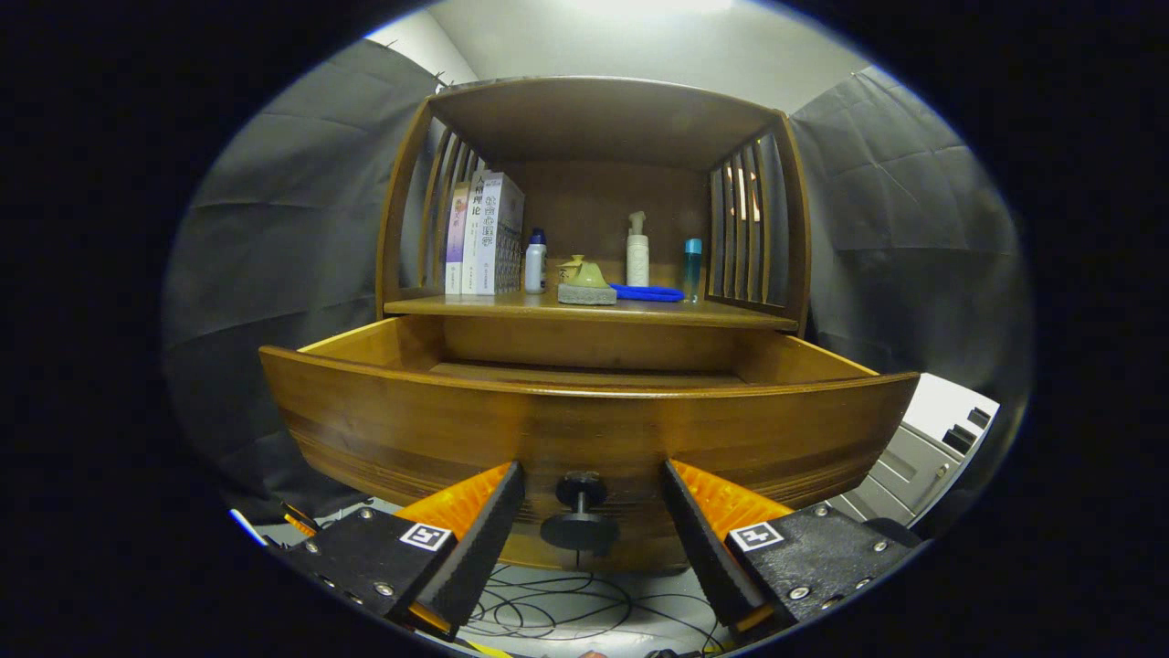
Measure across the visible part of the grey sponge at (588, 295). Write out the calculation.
Real size ≈ 7.5 cm
Opposite edges: (557, 293), (617, 297)
Apparent size = √((617 − 557)² + (297 − 293)²) = 60 px
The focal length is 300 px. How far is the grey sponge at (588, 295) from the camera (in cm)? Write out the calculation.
Depth = focal length × real size / apparent size = 300 × 7.5 / 60 = 37.5 cm
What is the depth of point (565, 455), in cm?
14.6
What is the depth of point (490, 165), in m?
0.570
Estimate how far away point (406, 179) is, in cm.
28.8
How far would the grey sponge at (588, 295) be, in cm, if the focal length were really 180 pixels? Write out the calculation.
Depth = focal length × real size / apparent size = 180 × 7.5 / 60 = 22.5 cm
